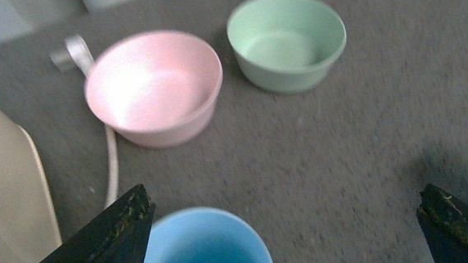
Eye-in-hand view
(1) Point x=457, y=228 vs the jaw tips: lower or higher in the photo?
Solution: lower
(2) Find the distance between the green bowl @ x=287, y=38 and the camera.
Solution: approximately 38.9 cm
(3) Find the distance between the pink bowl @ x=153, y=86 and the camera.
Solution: approximately 34.1 cm
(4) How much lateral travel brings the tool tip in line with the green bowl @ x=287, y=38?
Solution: right 3.6 cm
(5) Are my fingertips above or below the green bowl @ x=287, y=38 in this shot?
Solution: below
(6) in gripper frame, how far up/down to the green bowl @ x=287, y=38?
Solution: down 4.1 cm
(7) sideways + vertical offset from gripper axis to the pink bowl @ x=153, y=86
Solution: left 11.0 cm; down 7.1 cm
